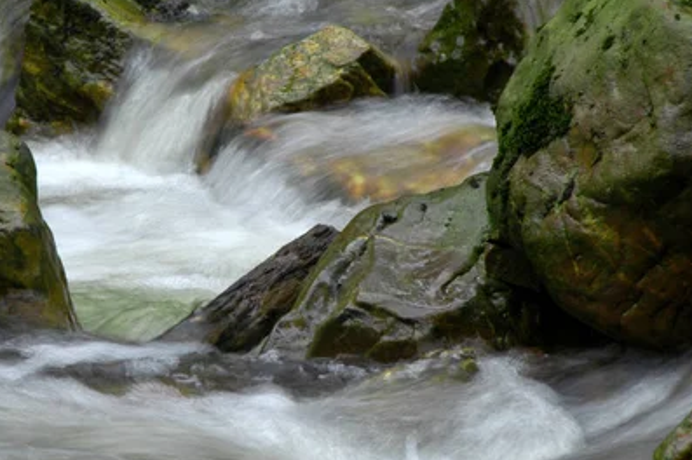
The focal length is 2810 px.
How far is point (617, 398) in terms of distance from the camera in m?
12.0

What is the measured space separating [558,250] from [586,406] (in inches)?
28.3

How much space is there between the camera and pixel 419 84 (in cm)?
2292

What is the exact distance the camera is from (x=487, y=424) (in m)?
10.9

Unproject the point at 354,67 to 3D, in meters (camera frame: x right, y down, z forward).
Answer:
(0.07, -1.29, 22.19)

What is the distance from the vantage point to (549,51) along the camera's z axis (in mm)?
12625

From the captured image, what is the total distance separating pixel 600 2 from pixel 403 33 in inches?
490

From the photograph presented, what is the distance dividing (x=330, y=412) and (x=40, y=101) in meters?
14.5

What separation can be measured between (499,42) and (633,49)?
36.1 feet

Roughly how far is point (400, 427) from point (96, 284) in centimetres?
711

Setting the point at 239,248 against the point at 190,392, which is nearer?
the point at 190,392

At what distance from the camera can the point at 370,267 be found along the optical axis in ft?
45.7

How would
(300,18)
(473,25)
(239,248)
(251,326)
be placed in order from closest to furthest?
(251,326) < (239,248) < (473,25) < (300,18)

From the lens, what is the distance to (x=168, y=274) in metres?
18.2

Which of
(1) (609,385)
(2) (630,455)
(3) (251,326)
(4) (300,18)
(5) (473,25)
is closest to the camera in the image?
(2) (630,455)

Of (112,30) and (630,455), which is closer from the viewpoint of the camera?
(630,455)

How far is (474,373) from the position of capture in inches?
471

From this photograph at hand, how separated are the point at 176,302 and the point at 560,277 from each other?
523 cm

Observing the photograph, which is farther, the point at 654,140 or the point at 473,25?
the point at 473,25

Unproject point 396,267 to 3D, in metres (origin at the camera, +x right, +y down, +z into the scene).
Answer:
(0.25, 0.19, 13.87)

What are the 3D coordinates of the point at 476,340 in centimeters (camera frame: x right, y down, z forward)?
(62, 52, 1329)

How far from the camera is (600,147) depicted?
451 inches

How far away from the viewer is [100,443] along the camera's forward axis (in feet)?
35.0
